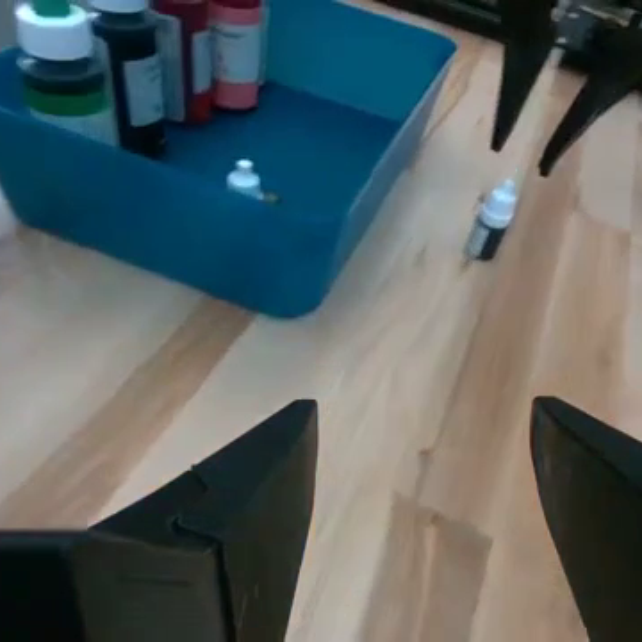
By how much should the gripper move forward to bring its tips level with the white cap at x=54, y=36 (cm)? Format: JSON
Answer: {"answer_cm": 16.6}
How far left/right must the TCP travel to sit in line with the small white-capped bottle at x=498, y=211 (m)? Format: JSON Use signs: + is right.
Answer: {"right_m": 0.057}
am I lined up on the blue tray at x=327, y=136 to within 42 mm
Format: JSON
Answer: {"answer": false}
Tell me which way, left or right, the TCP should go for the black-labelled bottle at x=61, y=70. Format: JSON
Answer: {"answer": "left"}
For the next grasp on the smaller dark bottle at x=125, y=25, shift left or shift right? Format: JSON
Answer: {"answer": "left"}
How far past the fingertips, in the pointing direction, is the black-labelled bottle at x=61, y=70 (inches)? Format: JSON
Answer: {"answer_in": 6.7}
